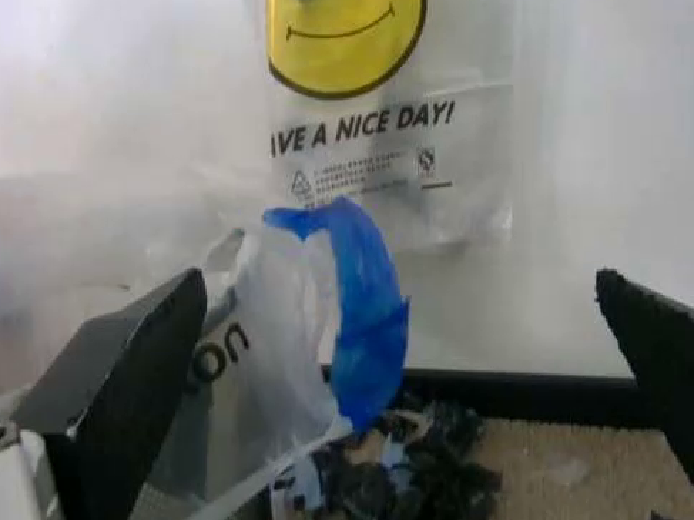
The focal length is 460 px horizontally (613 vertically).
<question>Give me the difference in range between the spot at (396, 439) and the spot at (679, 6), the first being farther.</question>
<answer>0.191 m.</answer>
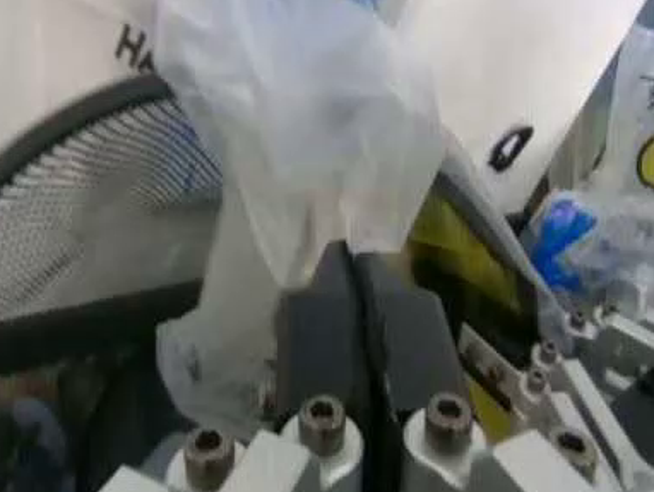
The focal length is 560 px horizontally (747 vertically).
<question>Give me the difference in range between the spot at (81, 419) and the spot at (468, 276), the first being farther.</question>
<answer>0.270 m.</answer>
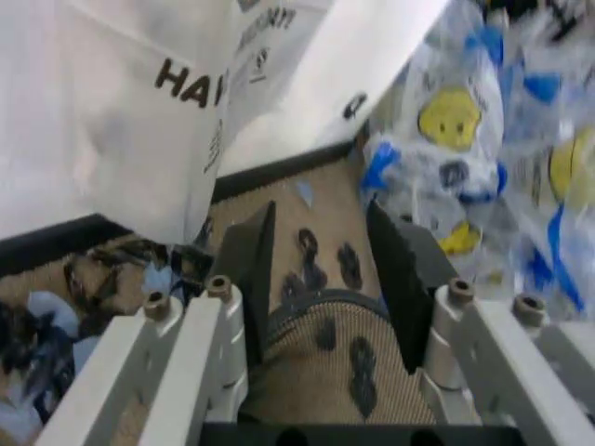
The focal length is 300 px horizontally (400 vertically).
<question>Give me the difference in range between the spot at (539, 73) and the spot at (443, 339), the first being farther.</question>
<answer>0.719 m.</answer>
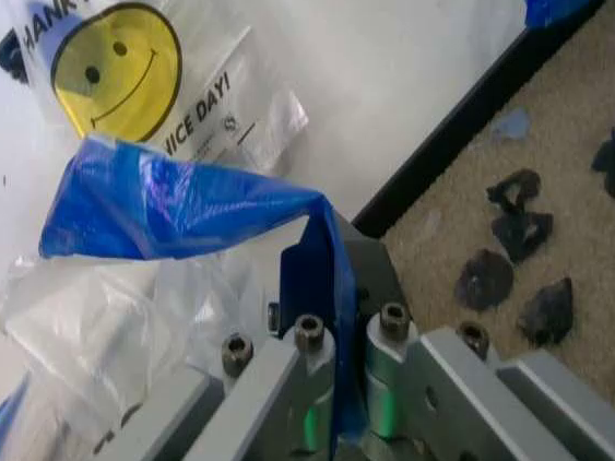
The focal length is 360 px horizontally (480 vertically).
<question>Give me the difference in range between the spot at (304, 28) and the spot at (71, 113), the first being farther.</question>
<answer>0.084 m.</answer>
